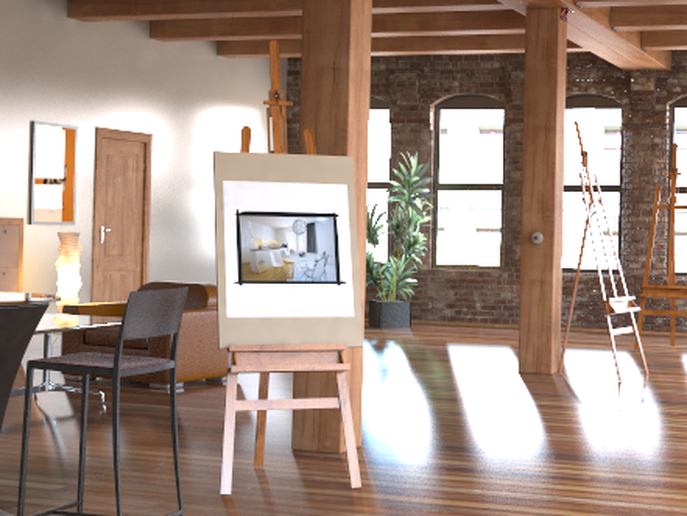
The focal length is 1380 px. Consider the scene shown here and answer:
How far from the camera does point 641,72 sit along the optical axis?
15.7 metres

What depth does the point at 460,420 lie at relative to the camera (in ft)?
28.8

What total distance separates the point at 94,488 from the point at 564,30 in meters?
6.66

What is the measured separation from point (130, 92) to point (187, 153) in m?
1.33

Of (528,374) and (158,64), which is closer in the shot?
(528,374)

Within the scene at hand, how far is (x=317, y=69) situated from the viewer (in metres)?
7.48

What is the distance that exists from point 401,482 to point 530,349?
5.07m

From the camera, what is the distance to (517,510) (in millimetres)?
6033

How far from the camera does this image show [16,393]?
29.2ft

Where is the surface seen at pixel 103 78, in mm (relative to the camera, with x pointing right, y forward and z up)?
(-2380, 13935, 1791)

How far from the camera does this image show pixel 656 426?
8590 millimetres

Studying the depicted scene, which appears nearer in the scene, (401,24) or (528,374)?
(528,374)

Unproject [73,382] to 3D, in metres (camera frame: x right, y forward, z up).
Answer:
(-1.99, 10.52, -0.92)

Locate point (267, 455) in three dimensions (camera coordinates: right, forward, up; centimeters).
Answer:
(-40, 738, -104)

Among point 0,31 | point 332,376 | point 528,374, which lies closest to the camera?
point 332,376

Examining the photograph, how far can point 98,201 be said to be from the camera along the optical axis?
13923 millimetres

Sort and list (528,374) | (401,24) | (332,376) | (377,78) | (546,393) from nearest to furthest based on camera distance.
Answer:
1. (332,376)
2. (546,393)
3. (528,374)
4. (401,24)
5. (377,78)

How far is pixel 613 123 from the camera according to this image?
16279 mm

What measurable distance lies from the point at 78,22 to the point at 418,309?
19.0ft

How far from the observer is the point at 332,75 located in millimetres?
7443

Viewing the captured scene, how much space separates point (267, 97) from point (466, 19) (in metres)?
4.51

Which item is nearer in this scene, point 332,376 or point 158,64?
point 332,376

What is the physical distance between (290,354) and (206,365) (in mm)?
3988
